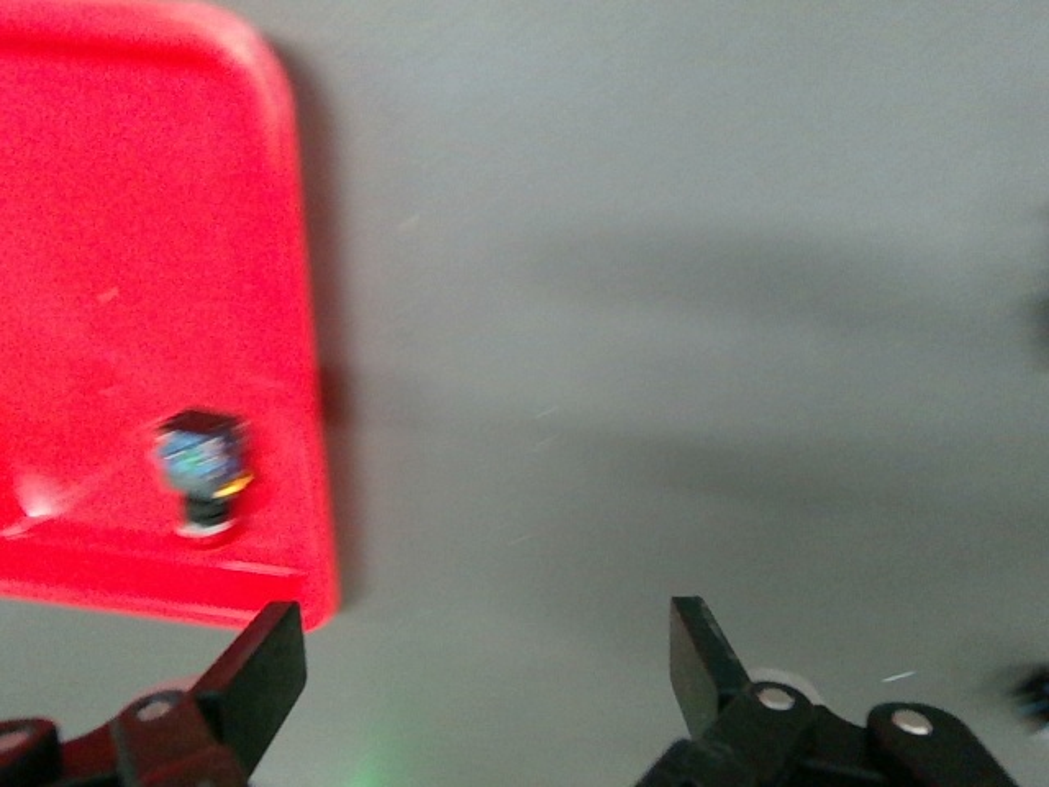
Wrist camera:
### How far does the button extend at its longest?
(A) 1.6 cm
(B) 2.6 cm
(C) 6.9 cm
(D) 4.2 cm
C

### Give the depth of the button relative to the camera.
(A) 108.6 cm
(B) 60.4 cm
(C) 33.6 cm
C

